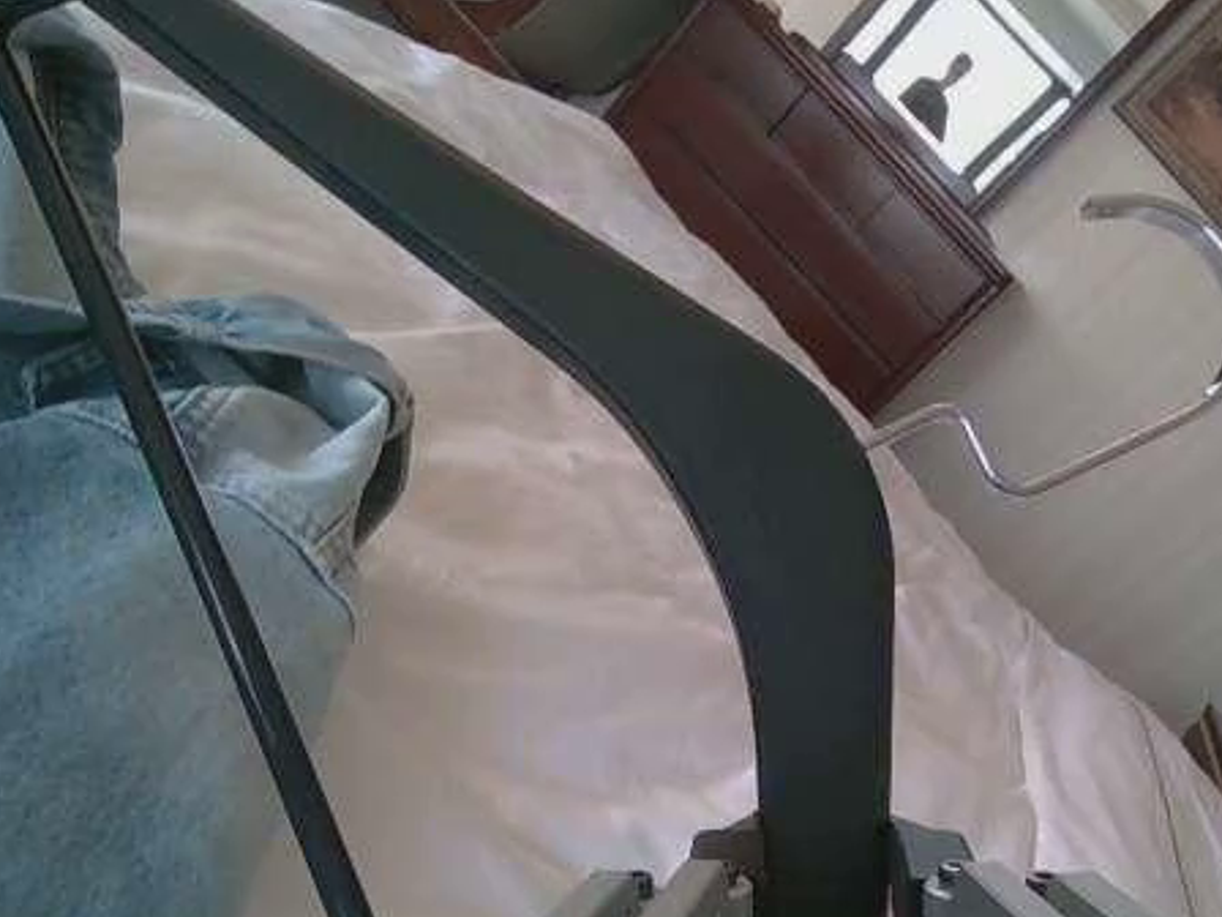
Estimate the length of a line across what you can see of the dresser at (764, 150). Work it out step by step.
True span ≈ 114.6 cm
Endpoints: (667, 45), (945, 345)
Span in the image = √((945 − 667)² + (345 − 45)²) = 409 px
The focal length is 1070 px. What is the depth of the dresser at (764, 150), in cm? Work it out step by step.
Depth = focal length × true span ÷ span in the image = 1070 × 114.6 ÷ 409 = 299.8 cm
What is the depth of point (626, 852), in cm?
53.8
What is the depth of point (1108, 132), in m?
3.221
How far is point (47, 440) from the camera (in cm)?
29.5
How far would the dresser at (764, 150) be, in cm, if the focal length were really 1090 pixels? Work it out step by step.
Depth = focal length × true span ÷ span in the image = 1090 × 114.6 ÷ 409 = 305.4 cm
